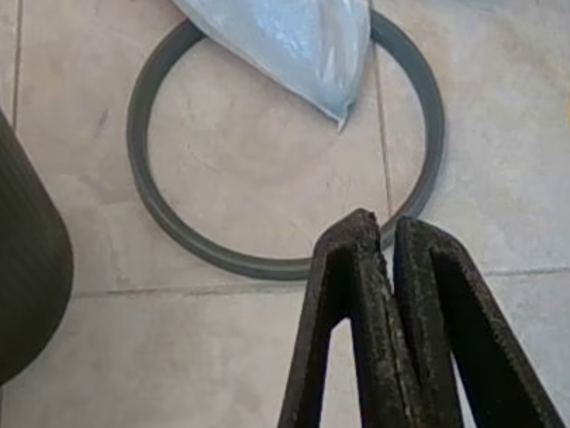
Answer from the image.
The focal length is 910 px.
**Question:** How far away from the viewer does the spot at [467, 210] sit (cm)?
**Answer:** About 72.4 cm.

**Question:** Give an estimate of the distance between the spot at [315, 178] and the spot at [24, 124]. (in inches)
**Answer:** About 9.6 in.

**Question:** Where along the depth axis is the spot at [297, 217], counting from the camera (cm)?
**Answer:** About 72.5 cm.

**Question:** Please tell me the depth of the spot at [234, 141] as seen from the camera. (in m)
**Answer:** About 0.750 m.

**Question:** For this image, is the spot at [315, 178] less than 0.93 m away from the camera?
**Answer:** Yes.

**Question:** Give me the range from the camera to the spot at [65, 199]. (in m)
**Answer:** About 0.737 m.

